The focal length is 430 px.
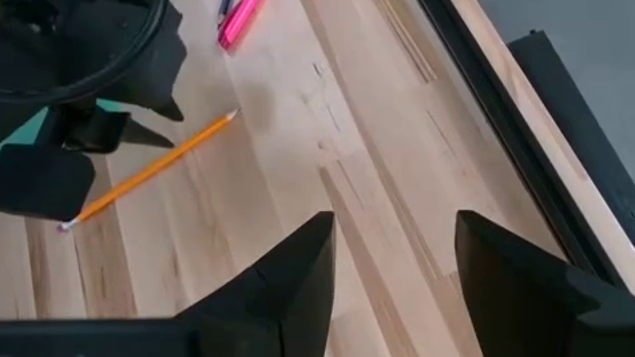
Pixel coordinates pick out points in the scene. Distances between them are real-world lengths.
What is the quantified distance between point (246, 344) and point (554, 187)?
0.32m

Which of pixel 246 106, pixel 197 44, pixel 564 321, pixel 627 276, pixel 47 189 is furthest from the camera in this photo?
pixel 197 44

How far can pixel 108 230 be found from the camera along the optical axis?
0.40m

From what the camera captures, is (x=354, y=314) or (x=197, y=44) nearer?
(x=354, y=314)

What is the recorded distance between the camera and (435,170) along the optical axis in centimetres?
33.7

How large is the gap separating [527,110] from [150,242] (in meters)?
0.33

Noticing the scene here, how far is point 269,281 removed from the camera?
7.0cm

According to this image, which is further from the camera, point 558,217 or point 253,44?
point 253,44

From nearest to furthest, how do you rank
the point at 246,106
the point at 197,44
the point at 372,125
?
the point at 372,125
the point at 246,106
the point at 197,44

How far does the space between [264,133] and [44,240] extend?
8.65 inches

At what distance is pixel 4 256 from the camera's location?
0.42 m

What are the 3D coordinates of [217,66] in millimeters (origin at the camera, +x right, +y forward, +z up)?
(-94, 417, 107)

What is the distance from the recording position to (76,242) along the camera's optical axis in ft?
1.32

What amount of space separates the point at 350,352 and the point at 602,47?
1279mm

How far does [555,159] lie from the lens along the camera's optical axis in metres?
0.31

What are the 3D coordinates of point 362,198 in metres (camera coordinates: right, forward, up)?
(0.037, 0.347, -0.016)

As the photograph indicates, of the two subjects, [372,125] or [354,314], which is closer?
[354,314]

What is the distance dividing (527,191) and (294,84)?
0.22 meters

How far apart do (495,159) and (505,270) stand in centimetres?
27.4

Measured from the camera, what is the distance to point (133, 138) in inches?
11.02

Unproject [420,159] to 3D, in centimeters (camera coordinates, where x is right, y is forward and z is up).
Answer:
(8.3, 34.2, 1.5)

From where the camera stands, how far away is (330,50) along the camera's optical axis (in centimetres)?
39.1

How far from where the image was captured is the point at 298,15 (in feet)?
1.34
